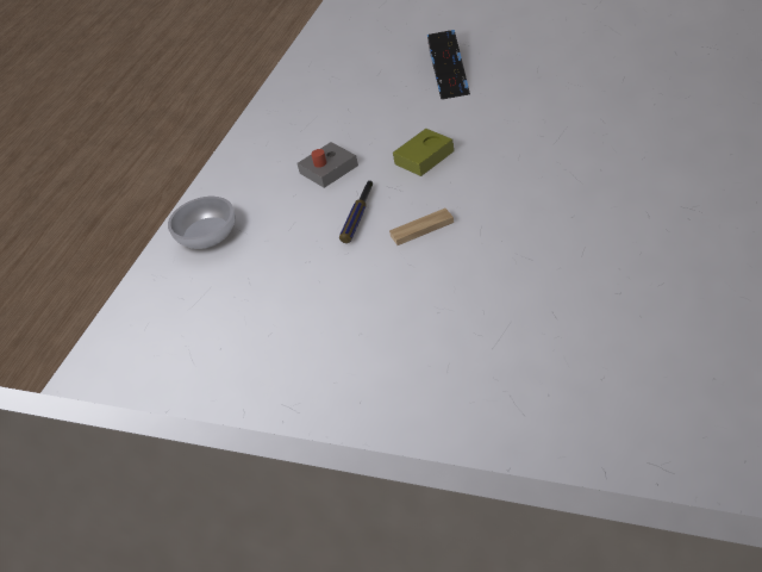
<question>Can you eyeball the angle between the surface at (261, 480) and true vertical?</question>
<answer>0 degrees.</answer>
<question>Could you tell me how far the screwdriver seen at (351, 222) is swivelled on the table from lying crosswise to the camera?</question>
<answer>74 degrees.</answer>
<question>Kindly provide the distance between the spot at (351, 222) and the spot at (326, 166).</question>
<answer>133 mm.</answer>
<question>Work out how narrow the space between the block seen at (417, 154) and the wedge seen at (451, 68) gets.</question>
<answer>104 mm.</answer>
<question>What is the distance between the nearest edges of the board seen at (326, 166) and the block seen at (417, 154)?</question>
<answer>52 mm.</answer>
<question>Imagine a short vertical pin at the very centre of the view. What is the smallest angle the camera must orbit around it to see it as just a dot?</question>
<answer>47 degrees.</answer>
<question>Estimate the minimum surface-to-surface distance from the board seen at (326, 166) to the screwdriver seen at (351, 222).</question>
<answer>50 mm.</answer>
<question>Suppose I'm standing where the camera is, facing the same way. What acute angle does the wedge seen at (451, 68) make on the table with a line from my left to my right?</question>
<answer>86 degrees.</answer>
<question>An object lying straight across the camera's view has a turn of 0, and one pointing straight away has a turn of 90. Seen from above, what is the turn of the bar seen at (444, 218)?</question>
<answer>23 degrees.</answer>
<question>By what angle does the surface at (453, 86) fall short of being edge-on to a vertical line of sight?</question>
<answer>80 degrees.</answer>
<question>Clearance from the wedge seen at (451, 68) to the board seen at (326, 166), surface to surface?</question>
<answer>187 mm.</answer>
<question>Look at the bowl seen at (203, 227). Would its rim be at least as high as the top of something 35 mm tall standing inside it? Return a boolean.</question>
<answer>False</answer>
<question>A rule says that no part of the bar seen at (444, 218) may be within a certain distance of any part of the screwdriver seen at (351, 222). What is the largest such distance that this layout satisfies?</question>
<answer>45 mm.</answer>
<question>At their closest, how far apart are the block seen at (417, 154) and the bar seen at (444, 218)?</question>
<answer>91 mm.</answer>
